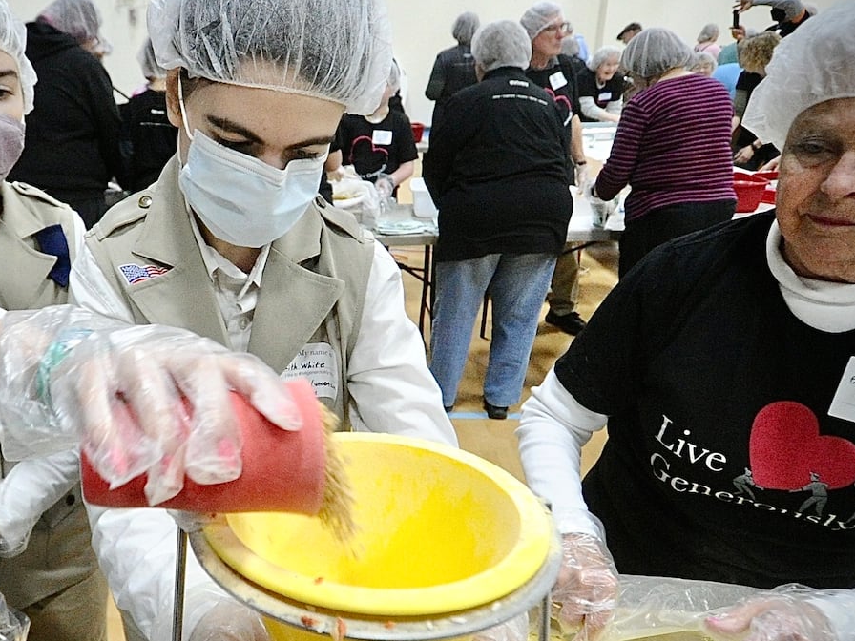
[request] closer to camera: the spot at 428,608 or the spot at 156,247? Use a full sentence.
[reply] Of the spot at 428,608 and the spot at 156,247, the lower depth value goes to the spot at 428,608.
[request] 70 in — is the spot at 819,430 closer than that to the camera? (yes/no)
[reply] Yes
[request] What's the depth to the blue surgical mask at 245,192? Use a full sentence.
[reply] From where the picture was taken, the blue surgical mask at 245,192 is about 30 in away.
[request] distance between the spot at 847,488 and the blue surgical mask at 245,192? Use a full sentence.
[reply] The spot at 847,488 and the blue surgical mask at 245,192 sit about 25 in from each other.
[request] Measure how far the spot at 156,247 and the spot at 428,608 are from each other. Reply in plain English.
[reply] Straight-line distance, the spot at 156,247 to the spot at 428,608: 20 in.
